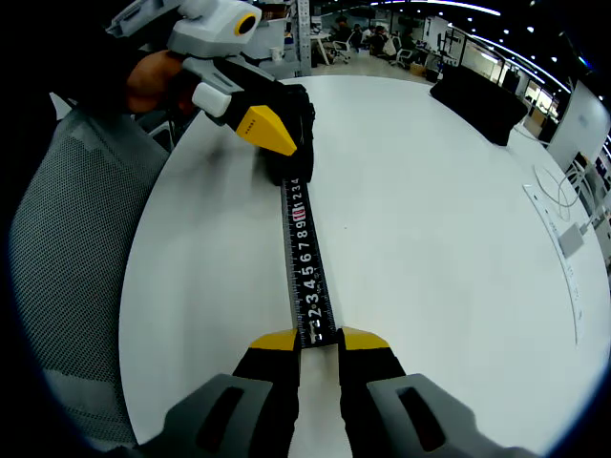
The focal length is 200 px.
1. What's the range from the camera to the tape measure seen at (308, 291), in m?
0.127
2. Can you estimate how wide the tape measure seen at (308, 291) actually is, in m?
0.024
